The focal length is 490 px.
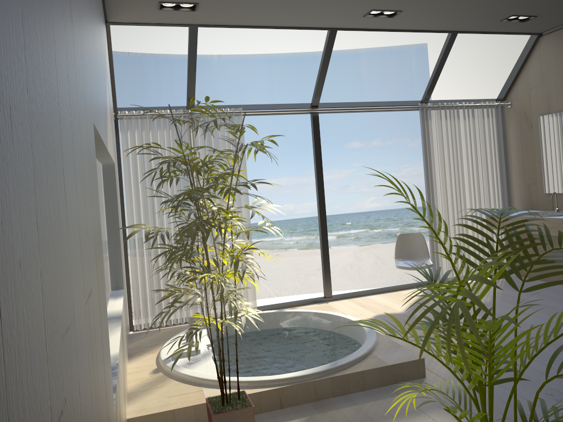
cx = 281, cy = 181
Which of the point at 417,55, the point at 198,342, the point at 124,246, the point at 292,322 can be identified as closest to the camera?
the point at 198,342

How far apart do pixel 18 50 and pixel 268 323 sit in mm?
4098

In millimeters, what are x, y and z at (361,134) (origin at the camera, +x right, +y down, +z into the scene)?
(2616, -1553, 15915)

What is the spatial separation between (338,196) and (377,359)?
12803 mm

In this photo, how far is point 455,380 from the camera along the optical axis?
9.97 feet

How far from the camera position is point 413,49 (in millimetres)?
15884

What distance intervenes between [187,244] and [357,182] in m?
13.9

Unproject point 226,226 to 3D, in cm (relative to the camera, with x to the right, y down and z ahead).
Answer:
(-26, 21, 229)

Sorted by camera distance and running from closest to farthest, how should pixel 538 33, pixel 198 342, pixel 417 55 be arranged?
1. pixel 198 342
2. pixel 538 33
3. pixel 417 55

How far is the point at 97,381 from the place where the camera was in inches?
43.8

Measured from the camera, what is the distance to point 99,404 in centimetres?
113

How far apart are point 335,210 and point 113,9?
12683 mm

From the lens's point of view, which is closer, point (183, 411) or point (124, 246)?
point (183, 411)

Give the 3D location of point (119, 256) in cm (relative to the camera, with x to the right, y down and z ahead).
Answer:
(-125, 57, 374)

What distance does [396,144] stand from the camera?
1591 cm

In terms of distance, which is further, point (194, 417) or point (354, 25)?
point (354, 25)

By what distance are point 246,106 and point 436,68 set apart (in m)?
2.14

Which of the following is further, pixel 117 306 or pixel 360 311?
pixel 360 311

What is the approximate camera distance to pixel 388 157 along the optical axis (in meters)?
15.9

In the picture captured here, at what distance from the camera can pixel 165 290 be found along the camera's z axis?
7.50ft

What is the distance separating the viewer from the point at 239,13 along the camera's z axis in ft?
13.4

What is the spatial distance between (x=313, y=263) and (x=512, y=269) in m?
14.5

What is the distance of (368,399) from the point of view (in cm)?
286
